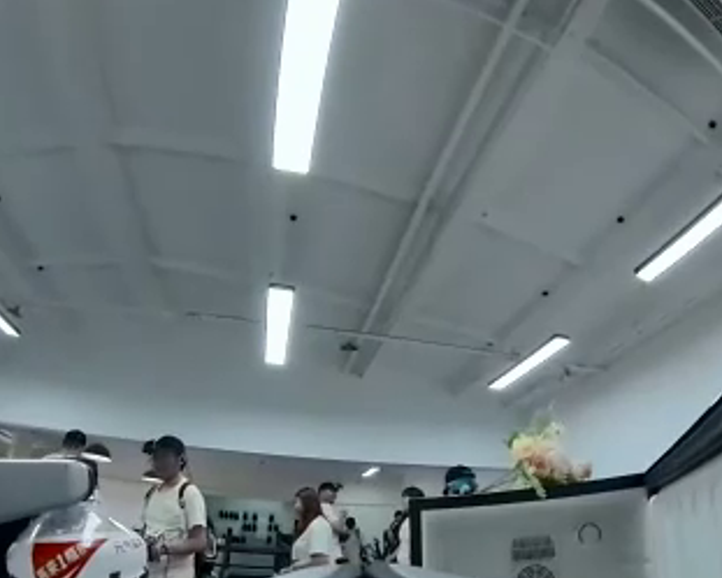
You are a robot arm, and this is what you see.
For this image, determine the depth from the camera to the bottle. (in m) The bottle has a depth from the camera of 0.11 m.
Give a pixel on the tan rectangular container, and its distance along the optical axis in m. I don't see a tan rectangular container.
